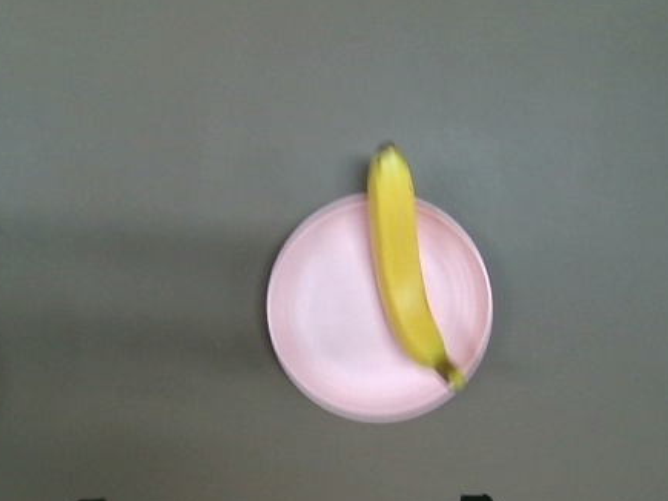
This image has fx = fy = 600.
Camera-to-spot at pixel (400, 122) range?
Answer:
Approximately 53.3cm.
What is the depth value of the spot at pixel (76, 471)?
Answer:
Approximately 55.6cm.
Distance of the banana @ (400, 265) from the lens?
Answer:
Approximately 50.8cm.
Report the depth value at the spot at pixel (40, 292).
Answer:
Approximately 54.3cm.
